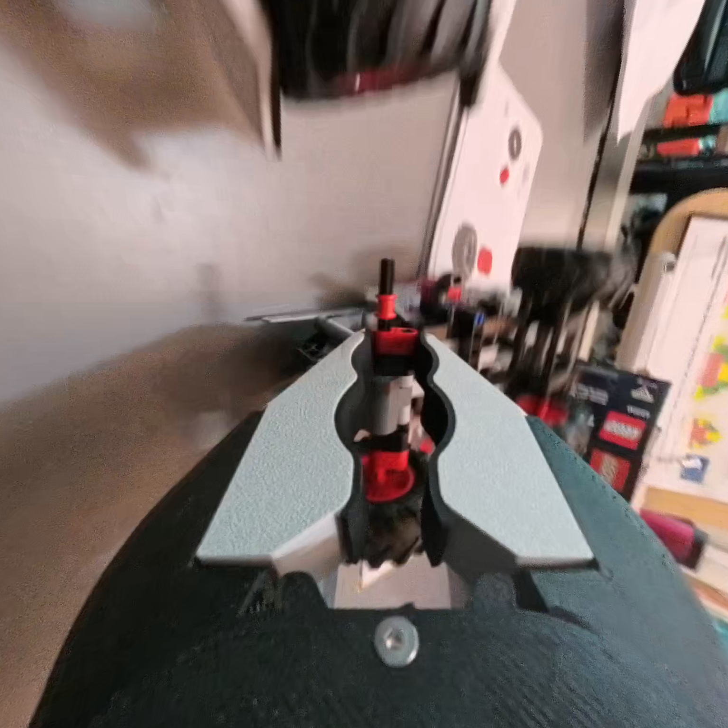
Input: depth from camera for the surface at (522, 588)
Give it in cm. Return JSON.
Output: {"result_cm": 6.0}
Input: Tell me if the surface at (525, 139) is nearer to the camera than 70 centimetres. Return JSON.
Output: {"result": true}
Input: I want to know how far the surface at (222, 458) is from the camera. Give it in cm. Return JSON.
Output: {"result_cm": 8.3}
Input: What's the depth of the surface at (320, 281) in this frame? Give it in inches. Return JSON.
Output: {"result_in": 8.0}
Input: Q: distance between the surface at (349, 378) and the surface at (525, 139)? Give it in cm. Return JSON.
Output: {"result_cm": 30.4}
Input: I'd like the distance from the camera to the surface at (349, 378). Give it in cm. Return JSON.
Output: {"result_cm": 10.7}
